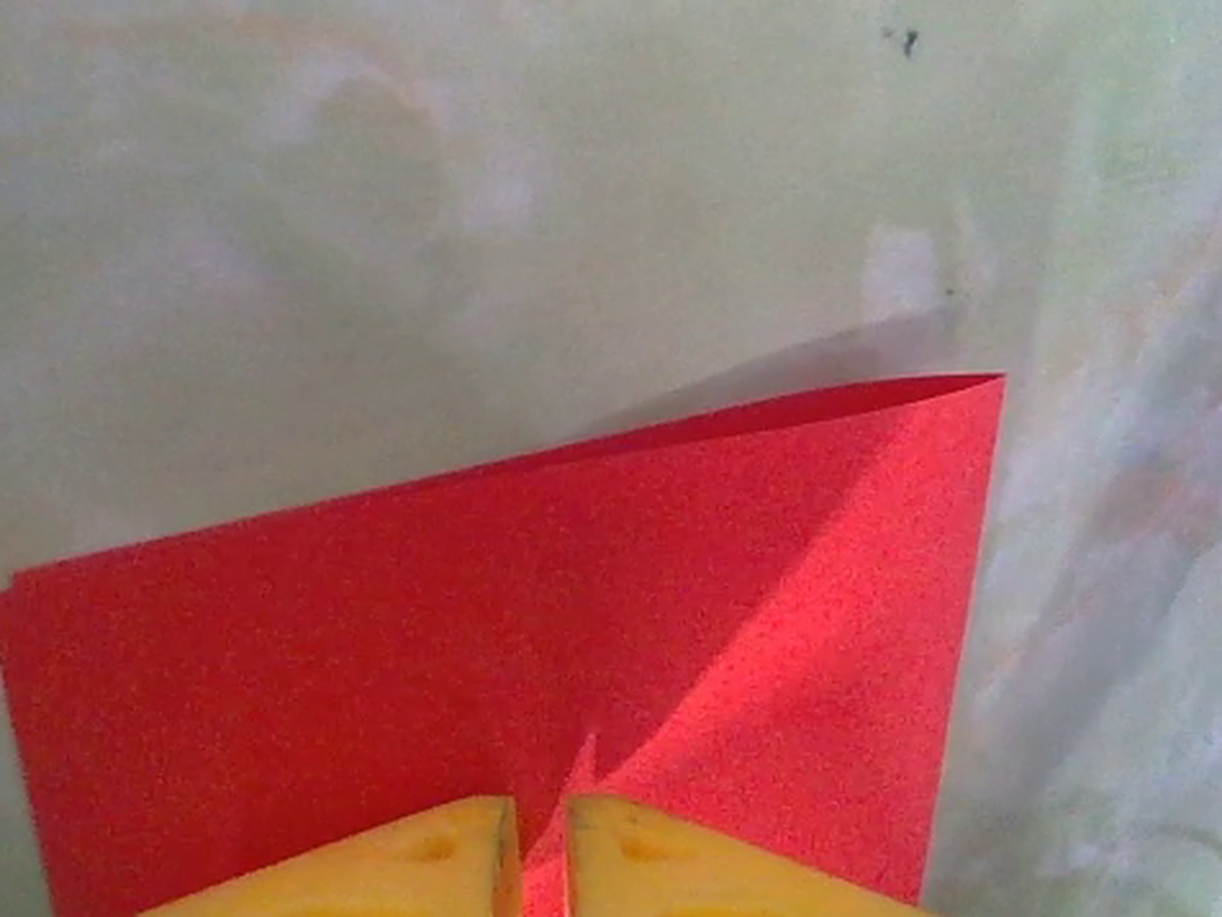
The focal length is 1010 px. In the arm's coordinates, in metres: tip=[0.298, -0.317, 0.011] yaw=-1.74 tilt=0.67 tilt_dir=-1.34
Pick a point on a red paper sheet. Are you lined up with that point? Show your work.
Red paper sheet: pixel (697, 617)
Going straight down, the gripper lands at: (535, 779)
Offset right in the image: about 0.017 m
Offset up in the image: about 0.013 m
Image right, in the arm's axes = (cos(yaw), sin(yaw)) = (cos(-1.74), sin(-1.74)) = (-0.168, -0.986)
Image up, in the arm's axes = (-sin(yaw), cos(yaw)) = (0.986, -0.168)
Move = offset right * image right + offset up * image up = 0.017 * (-0.168, -0.986) + 0.013 * (0.986, -0.168) = (0.010, -0.019) m
Target = tip + move = (0.298, -0.317) + (0.010, -0.019) = (0.308, -0.336) m
Distance to move = sqrt(0.010^2 + (-0.019)^2) = 0.021 m
Lined up (within 0.02 m)? 0.021 >= 0.02, so no
